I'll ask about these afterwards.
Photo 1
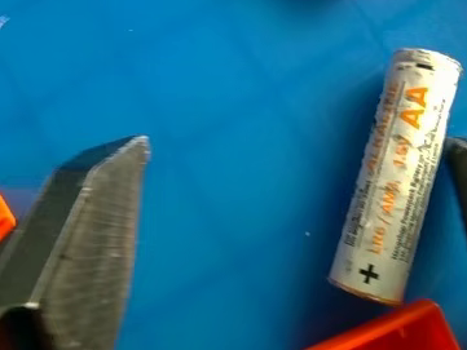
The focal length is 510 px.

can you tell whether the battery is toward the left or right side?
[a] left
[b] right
b
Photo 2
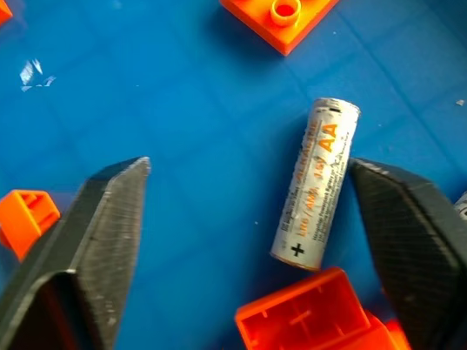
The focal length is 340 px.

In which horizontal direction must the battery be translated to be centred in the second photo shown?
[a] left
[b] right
a
